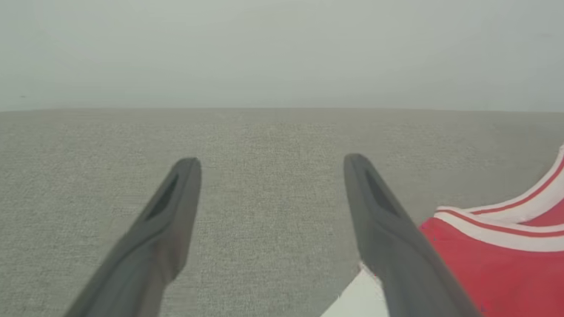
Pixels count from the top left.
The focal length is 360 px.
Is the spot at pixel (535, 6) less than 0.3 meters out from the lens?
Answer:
no
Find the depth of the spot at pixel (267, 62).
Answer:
0.613 meters
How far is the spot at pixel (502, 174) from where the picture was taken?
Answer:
0.356 meters
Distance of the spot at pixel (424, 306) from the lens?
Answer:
0.064 meters
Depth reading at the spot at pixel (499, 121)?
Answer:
0.465 meters
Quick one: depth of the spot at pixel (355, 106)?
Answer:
0.675 meters
